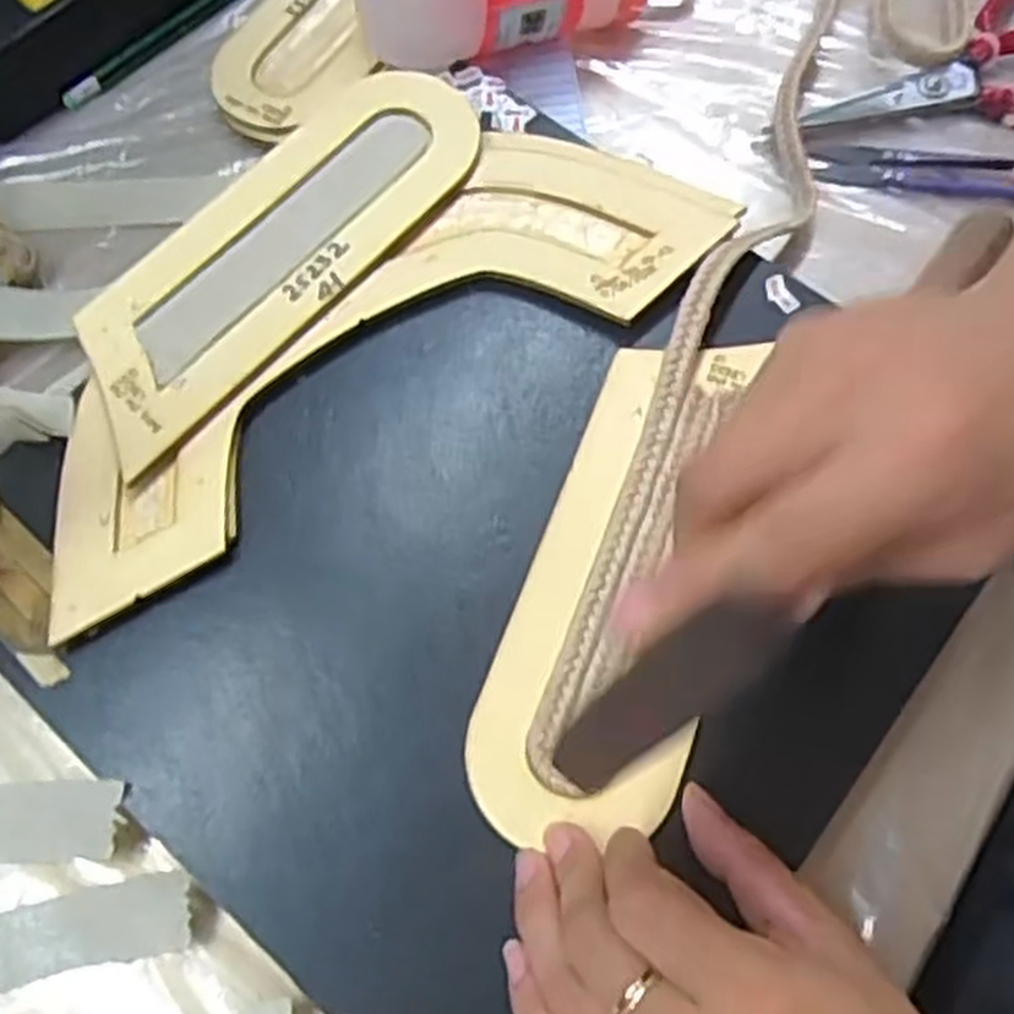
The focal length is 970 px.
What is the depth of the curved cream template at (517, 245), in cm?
36.4
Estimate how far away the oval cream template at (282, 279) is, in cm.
38.1
